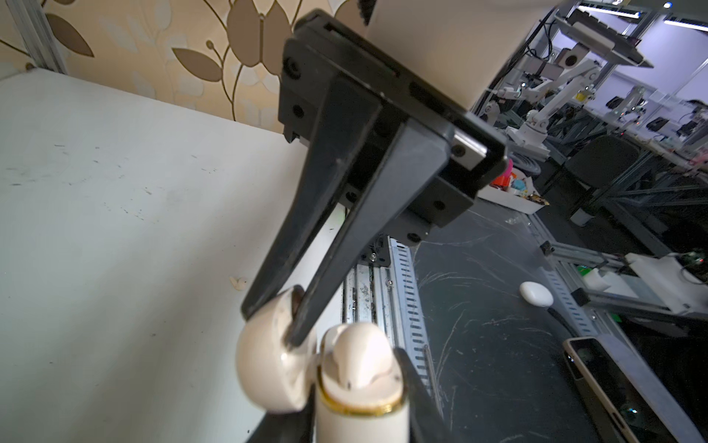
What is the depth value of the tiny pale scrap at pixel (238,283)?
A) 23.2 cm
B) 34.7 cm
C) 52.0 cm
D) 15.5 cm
B
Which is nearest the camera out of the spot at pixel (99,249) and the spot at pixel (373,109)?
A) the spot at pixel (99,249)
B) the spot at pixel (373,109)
B
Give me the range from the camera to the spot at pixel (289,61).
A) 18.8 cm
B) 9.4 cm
B
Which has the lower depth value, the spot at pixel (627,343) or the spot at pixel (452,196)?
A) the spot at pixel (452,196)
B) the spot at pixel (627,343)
A
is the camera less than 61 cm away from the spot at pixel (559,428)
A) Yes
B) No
A
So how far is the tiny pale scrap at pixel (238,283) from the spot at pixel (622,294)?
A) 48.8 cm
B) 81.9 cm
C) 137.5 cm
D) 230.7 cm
B
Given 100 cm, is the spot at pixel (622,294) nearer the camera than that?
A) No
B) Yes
B
